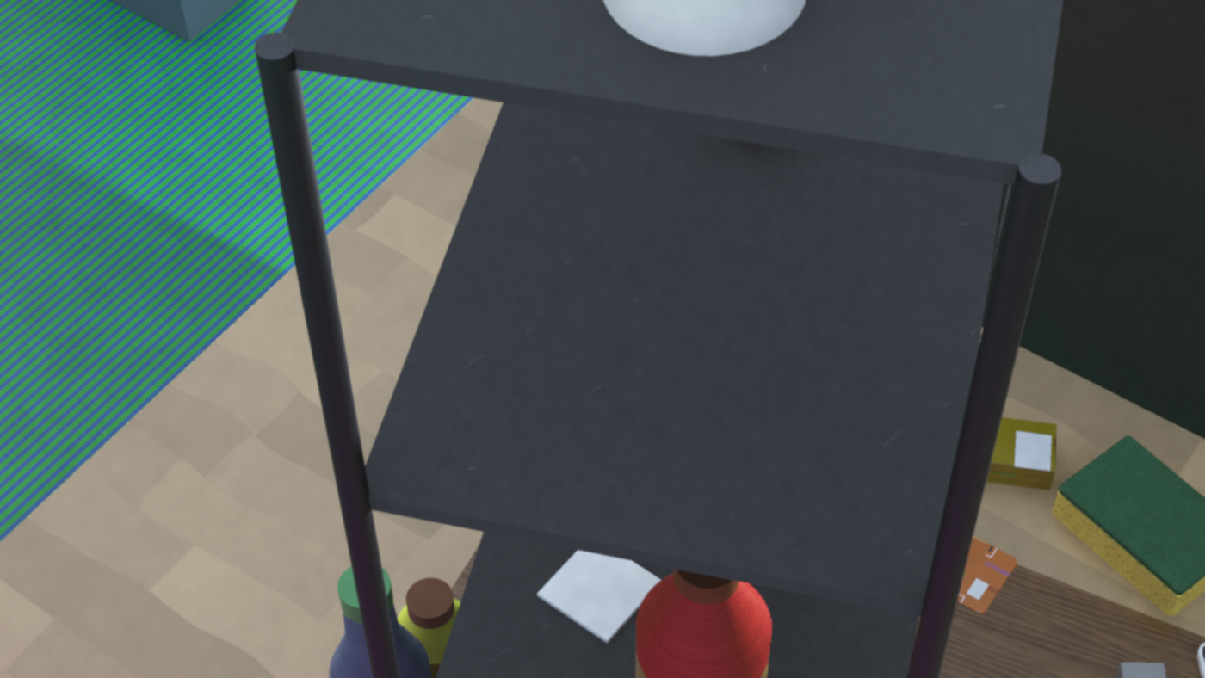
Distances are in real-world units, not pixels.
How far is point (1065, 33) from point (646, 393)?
2.448 feet

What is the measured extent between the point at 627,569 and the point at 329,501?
406 millimetres

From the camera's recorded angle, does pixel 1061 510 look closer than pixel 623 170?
No

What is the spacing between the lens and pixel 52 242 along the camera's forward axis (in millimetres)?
2507

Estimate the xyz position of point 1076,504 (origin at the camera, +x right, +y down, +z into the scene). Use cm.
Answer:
(32.9, 11.5, 141.2)

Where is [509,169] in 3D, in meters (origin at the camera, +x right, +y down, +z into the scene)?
(-0.044, -0.080, 0.959)

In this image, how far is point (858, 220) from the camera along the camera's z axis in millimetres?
937

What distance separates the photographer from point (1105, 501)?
1411 millimetres

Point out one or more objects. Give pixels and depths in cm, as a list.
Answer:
- tile [598,591]: 110.1 cm

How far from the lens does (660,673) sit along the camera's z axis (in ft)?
3.053

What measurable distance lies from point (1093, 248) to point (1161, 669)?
40.9 cm

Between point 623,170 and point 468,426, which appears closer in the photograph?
point 468,426

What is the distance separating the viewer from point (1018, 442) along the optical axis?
145.6 cm

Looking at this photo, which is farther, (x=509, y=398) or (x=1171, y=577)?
(x=1171, y=577)

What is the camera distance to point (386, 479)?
84.7 centimetres

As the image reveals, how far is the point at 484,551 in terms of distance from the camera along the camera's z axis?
112.2 cm

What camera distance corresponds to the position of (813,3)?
659mm

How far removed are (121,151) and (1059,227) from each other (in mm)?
1387
